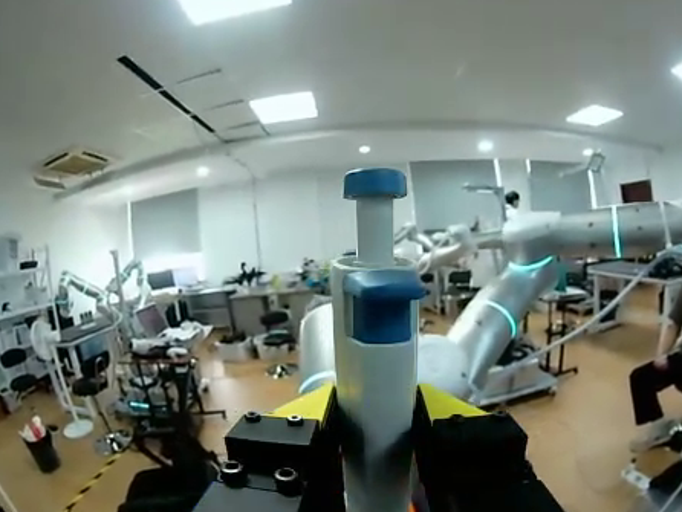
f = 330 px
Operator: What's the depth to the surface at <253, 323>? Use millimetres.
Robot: The depth is 3979 mm.
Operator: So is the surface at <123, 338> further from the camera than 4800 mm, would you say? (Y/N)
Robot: N.
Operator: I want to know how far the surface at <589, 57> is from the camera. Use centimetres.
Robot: Around 167.5 cm.
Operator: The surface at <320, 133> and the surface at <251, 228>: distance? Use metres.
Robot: Roughly 2.285 m in a straight line.
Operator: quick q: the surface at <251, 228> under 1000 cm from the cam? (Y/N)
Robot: Y.
